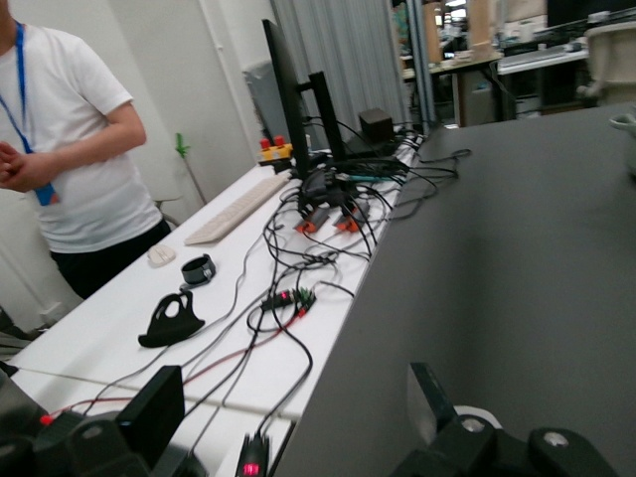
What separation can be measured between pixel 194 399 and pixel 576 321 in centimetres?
54.4

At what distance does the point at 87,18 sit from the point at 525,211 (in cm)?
246.2

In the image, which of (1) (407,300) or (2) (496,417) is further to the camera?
(1) (407,300)

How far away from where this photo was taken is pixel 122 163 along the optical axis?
1.13m

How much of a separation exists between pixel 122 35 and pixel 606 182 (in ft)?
8.48

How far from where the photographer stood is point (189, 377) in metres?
0.61

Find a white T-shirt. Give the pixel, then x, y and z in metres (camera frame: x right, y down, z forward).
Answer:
[68, 94], at (-0.672, -0.392, 1.012)

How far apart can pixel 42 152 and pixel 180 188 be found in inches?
64.22

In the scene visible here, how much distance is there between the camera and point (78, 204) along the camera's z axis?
3.530ft

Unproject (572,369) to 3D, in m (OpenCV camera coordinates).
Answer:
(0.294, 0.148, 0.445)

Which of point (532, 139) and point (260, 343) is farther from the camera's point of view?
point (532, 139)

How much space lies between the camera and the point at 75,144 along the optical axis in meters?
1.02

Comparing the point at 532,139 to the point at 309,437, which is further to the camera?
the point at 532,139

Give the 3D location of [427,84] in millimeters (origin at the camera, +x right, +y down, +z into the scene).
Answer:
(368, -544, 1323)

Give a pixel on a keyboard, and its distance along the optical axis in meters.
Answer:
(238, 209), 1.185 meters

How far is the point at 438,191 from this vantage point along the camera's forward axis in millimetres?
956

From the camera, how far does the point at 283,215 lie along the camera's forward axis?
3.544ft

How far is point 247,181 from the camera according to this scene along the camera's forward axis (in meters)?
1.49

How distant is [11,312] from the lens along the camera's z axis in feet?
5.67
